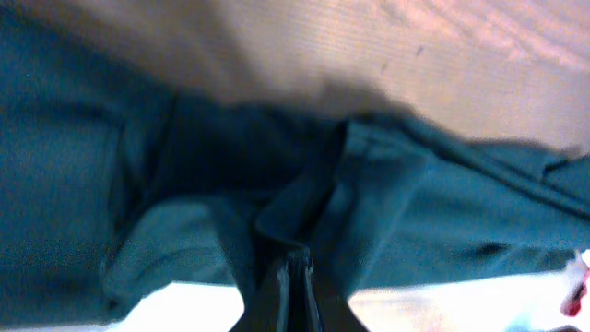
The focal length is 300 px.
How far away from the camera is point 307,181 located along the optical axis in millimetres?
230

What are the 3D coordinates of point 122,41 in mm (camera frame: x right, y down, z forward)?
(-99, -70, 167)

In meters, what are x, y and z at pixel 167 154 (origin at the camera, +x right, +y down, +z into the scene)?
(-0.082, -0.008, 0.188)

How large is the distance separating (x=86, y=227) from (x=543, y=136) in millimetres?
462

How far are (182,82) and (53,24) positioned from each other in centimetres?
6.7

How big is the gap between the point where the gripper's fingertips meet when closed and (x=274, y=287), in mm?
25

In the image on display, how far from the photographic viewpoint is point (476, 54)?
0.280 m

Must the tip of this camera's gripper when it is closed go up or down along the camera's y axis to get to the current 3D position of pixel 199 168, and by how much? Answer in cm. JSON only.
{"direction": "up", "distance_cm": 3.3}

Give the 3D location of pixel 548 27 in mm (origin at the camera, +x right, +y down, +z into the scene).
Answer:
(264, -147, 313)

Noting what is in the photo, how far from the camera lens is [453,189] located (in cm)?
29.7

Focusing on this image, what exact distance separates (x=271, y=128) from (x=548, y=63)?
0.330 m

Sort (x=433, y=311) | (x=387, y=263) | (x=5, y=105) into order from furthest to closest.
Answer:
(x=433, y=311), (x=387, y=263), (x=5, y=105)

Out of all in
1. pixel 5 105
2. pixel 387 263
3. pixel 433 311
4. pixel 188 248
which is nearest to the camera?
pixel 5 105

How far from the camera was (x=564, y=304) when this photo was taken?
1.571 ft

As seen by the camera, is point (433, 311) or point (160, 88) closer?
point (160, 88)

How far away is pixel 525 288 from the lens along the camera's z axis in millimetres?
415

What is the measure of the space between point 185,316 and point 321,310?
0.648ft

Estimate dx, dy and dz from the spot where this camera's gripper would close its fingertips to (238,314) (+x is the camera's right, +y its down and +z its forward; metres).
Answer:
(-0.046, 0.083, 0.140)

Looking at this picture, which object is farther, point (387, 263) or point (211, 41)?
point (387, 263)

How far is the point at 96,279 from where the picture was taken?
18.1 cm

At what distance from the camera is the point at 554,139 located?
0.365 meters

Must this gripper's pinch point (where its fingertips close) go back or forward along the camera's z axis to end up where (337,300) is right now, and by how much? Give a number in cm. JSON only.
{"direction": "back", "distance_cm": 3.1}

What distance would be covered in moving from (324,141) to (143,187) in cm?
13.0

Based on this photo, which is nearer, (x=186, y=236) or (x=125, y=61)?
(x=125, y=61)

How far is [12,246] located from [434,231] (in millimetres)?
324

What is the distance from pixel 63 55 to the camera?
0.157m

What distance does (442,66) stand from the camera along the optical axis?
266 millimetres
